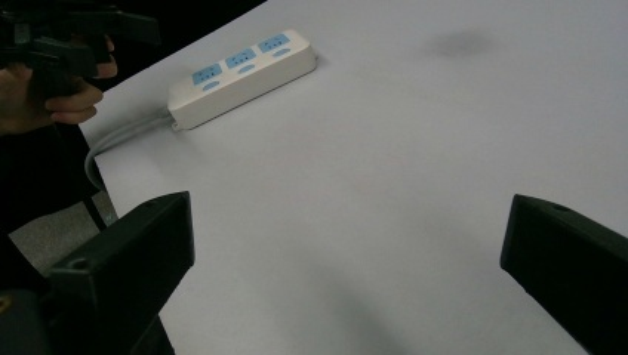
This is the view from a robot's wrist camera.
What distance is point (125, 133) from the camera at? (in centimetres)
About 39.0 centimetres
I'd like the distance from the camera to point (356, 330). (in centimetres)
About 16.5 centimetres
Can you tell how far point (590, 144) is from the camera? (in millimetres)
About 191 millimetres
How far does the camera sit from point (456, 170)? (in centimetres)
About 20.9 centimetres
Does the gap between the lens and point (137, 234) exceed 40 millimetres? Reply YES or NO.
YES
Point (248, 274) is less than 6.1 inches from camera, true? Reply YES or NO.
NO
